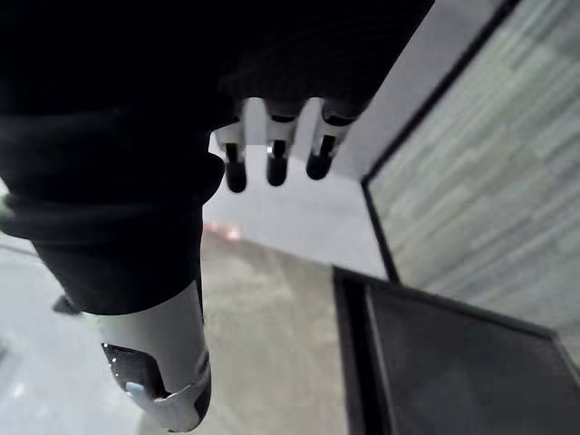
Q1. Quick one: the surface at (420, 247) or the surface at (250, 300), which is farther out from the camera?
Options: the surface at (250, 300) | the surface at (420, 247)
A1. the surface at (420, 247)

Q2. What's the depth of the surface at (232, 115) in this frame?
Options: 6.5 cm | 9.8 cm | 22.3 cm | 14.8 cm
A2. 6.5 cm

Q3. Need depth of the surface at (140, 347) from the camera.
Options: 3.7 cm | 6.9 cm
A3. 6.9 cm

